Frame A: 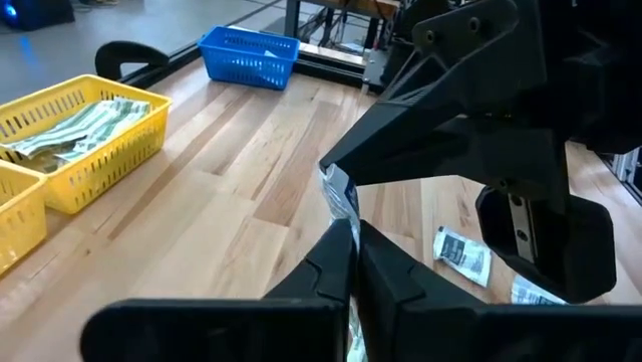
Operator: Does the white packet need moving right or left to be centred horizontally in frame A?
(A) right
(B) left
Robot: B
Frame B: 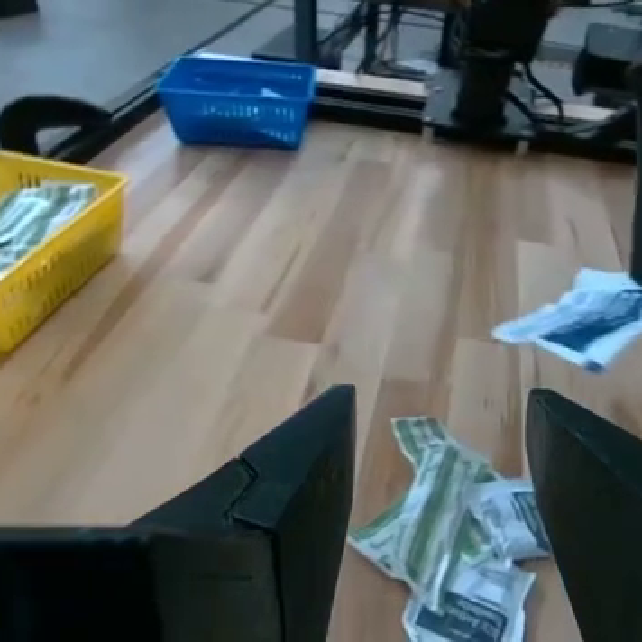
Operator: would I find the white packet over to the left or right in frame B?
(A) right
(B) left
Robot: A
